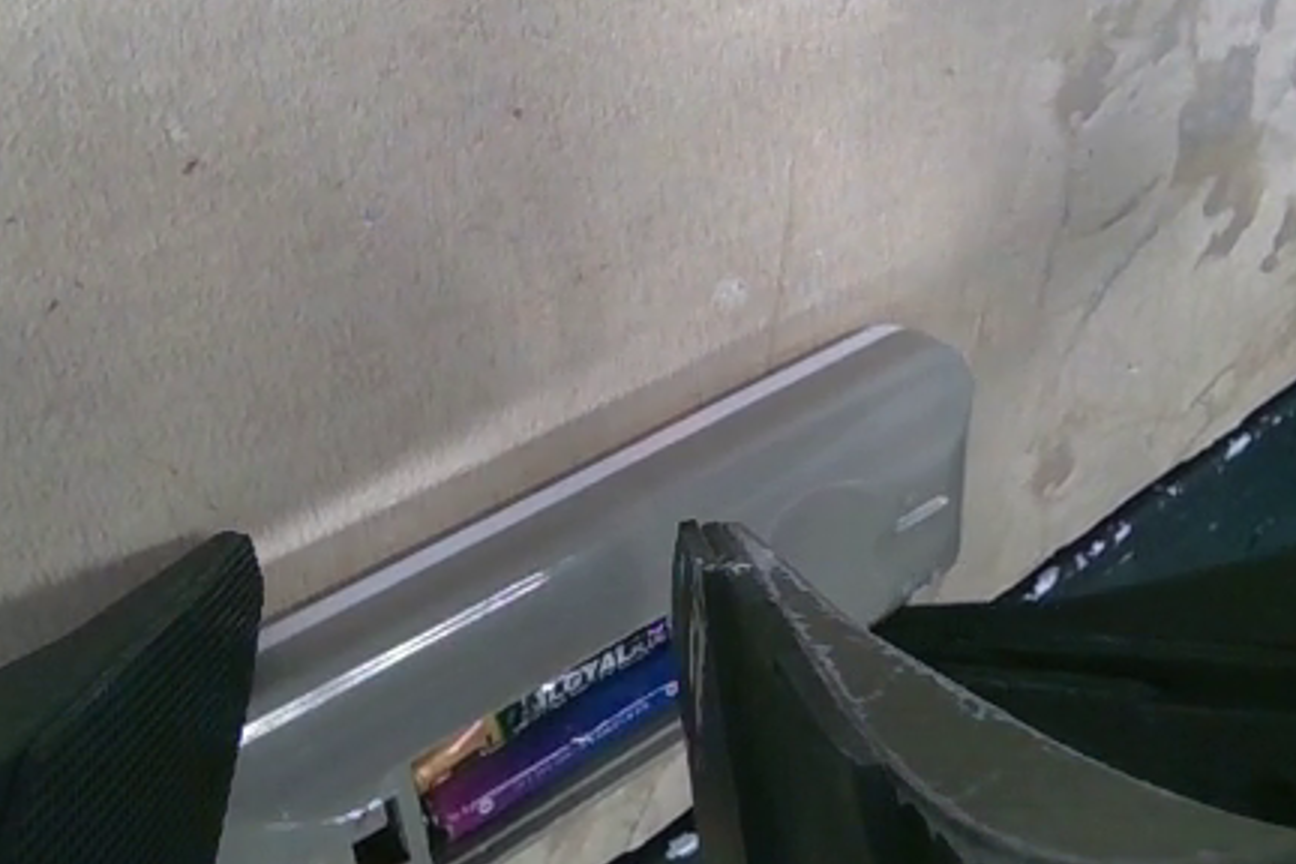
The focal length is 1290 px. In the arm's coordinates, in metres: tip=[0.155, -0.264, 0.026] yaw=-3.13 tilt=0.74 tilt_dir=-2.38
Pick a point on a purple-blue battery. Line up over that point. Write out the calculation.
Purple-blue battery: pixel (562, 742)
Where the gripper would land: (401, 476)
Gap right in the image ≈ 0.013 m
Gap up in the image ≈ -0.034 m
Image right, in the arm's axes = (cos(yaw), sin(yaw)) = (cos(-3.13), sin(-3.13)) = (-1.000, -0.012)
Image up, in the arm's axes = (-sin(yaw), cos(yaw)) = (0.012, -1.000)
Move = gap right * image right + gap up * image up = 0.013 * (-1.000, -0.012) + (-0.034) * (0.012, -1.000) = (-0.013, 0.034) m
Goal = tip + move = (0.155, -0.264) + (-0.013, 0.034) = (0.142, -0.230) m
Distance to move = sqrt((-0.013)^2 + 0.034^2) = 0.036 m
Already lined up (within 0.02 m)? 0.036 >= 0.02, so no
